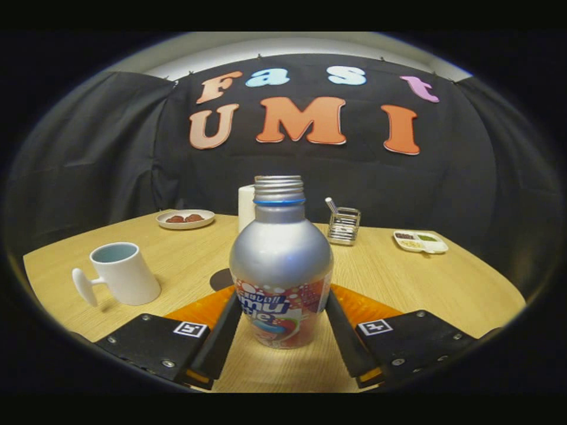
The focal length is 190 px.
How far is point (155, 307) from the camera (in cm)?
19.6
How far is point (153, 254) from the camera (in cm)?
37.4
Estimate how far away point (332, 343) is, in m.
0.16
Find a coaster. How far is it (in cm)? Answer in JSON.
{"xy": [220, 279], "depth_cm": 30.0}
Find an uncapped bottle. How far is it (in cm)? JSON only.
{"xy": [281, 265], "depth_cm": 9.5}
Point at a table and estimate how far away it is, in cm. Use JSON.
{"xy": [426, 283], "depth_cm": 27.5}
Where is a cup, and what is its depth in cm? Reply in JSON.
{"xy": [122, 273], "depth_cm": 16.7}
